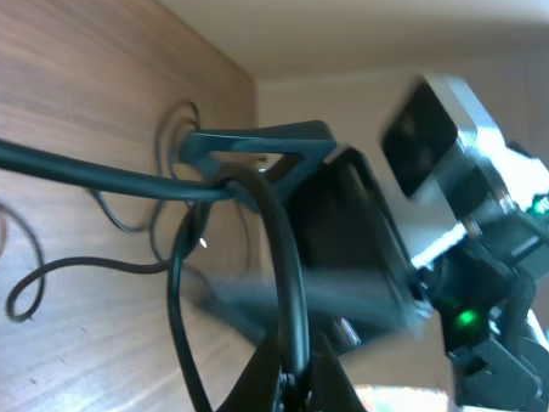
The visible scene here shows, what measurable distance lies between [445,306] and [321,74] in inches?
32.24

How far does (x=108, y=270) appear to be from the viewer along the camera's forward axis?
1.767 ft

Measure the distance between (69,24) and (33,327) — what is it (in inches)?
13.96

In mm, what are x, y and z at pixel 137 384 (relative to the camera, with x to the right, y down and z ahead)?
(-198, 260, 585)

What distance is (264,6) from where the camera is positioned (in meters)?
0.663

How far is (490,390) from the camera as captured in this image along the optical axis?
241mm

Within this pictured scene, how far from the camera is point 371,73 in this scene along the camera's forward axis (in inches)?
37.00

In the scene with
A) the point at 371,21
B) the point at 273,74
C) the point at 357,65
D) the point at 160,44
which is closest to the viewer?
the point at 160,44

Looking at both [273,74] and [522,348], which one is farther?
[273,74]

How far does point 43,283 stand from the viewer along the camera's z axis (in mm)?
446

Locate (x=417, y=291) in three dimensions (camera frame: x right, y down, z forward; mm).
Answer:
(61, 36, 165)

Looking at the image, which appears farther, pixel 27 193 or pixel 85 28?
pixel 85 28

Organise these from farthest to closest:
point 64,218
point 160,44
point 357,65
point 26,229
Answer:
point 357,65 → point 160,44 → point 64,218 → point 26,229

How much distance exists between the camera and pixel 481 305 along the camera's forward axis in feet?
0.777

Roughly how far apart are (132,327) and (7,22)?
1.323 ft

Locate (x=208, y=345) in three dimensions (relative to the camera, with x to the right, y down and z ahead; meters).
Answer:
(-0.127, 0.271, 0.773)

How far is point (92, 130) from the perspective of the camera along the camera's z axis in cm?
52.2

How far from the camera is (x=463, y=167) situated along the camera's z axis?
0.150 m

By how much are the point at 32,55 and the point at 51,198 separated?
0.518 ft

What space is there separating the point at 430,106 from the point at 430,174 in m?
0.029

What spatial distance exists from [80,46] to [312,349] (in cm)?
54.4

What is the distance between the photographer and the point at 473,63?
83.0 centimetres

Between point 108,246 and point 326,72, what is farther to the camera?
point 326,72
